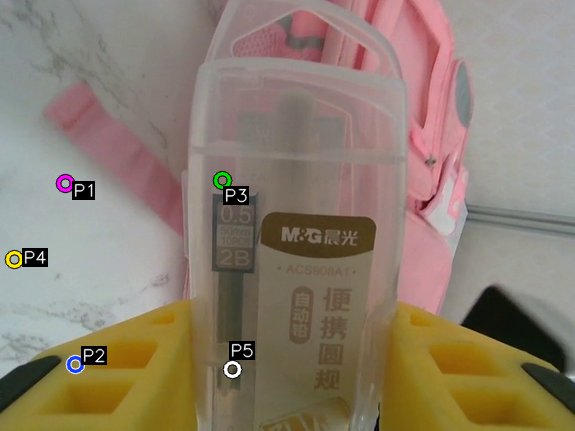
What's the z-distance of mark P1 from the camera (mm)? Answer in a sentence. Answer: The distance from the camera to mark P1 comes out to 187 mm.
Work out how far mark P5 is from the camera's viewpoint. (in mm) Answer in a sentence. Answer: From where the picture was taken, mark P5 is about 80 mm away.
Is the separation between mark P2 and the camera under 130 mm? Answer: Yes
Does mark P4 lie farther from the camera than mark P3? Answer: Yes
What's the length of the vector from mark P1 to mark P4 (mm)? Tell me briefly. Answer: Mark P1 and mark P4 are 45 mm apart.
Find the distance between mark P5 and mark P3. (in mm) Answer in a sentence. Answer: The real-world distance between mark P5 and mark P3 is approximately 43 mm.
